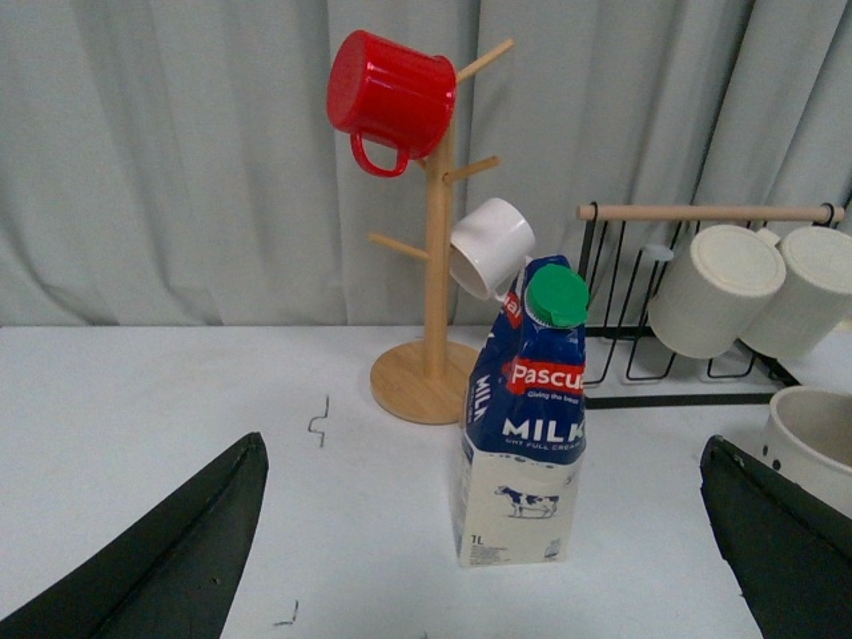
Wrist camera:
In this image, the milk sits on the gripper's right.
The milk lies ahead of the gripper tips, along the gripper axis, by 13.9 cm.
